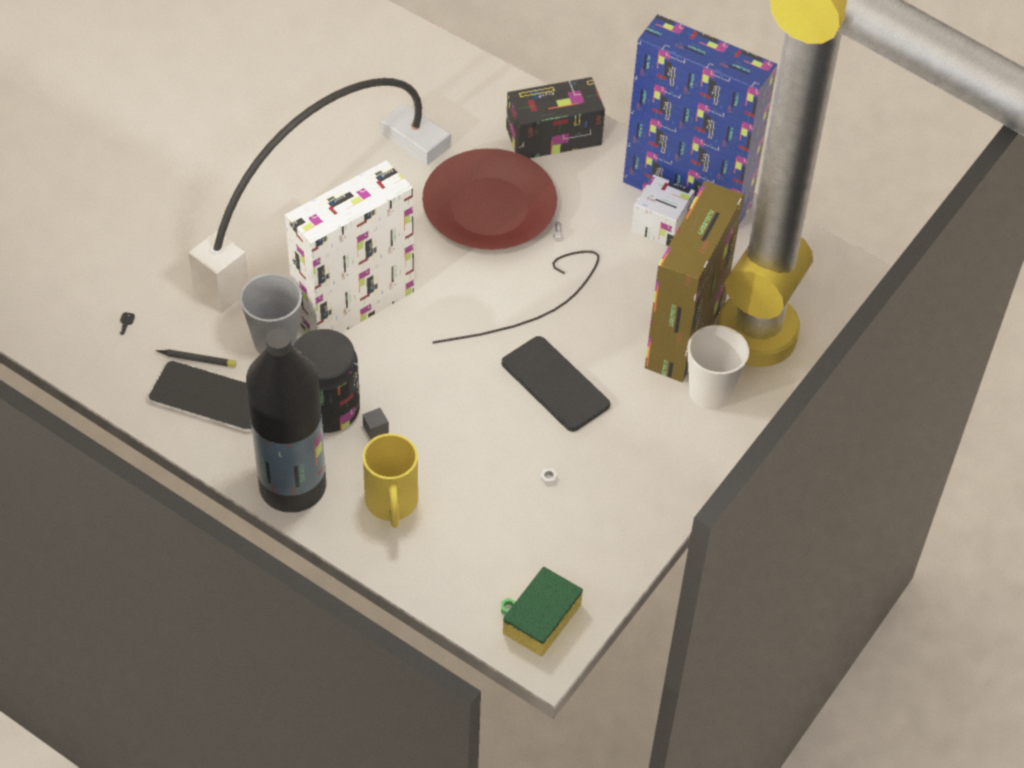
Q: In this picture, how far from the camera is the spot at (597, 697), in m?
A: The spot at (597, 697) has a depth from the camera of 3.36 m.
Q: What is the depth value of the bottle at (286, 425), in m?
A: The range from the camera to the bottle at (286, 425) is 2.56 m.
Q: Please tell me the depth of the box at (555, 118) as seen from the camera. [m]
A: The depth of the box at (555, 118) is 3.04 m.
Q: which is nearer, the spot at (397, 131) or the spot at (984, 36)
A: For the spot at (397, 131) versus the spot at (984, 36), closer to the camera is the spot at (397, 131).
